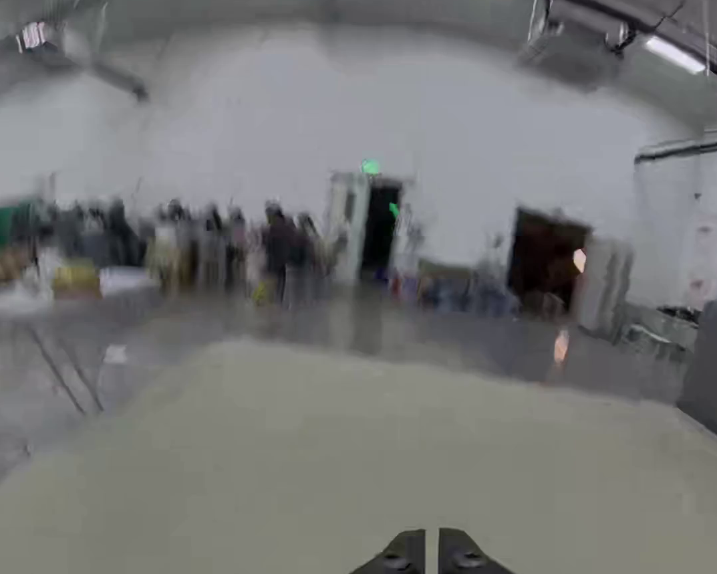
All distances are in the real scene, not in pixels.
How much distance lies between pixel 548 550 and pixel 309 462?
0.489 m

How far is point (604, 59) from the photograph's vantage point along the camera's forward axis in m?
3.031

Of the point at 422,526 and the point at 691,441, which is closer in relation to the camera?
the point at 422,526

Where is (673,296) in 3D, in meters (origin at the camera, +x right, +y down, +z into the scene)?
(6.834, -0.133, 6.428)

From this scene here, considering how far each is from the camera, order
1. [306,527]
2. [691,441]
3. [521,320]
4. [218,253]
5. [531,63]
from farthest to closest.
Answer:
[521,320] → [218,253] → [531,63] → [691,441] → [306,527]

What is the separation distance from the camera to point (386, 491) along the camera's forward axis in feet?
2.072

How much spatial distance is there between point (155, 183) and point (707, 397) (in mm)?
9007

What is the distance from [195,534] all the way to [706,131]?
1041.2 centimetres

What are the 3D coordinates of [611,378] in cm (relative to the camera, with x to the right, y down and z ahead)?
(284.4, 94.0, 354.4)

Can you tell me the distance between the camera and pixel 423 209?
700.4cm

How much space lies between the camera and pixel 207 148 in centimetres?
725.1

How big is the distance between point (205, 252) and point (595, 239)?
6828 millimetres

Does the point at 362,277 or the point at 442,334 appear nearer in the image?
the point at 442,334

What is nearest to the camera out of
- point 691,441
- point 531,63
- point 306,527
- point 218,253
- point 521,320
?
point 306,527

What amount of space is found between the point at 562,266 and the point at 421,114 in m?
4.160

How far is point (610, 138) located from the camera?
6.361 meters

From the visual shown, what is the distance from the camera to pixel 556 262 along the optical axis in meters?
7.166

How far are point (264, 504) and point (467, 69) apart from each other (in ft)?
25.778

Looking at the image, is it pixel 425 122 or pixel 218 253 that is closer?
pixel 218 253

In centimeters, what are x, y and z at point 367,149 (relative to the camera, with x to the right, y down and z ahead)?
(10.6, -259.3, 697.5)

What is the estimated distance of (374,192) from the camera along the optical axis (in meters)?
7.075

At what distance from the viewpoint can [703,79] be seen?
4.423 metres

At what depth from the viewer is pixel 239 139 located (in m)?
7.172
